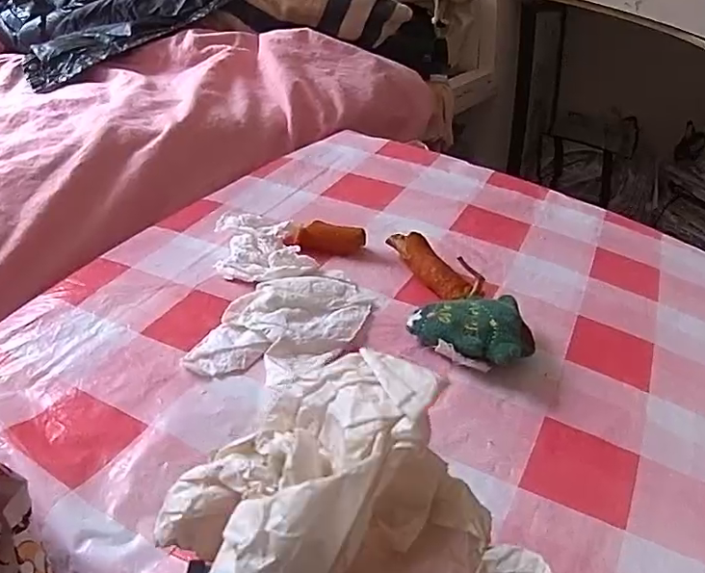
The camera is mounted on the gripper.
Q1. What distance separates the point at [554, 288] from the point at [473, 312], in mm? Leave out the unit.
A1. 108

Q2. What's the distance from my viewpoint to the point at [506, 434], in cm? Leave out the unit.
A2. 28

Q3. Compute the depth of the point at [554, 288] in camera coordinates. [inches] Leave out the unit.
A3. 16

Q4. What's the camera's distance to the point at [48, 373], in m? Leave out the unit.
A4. 0.30

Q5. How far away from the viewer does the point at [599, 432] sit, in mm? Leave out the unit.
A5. 283

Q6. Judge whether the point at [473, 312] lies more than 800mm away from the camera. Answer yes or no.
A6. No.

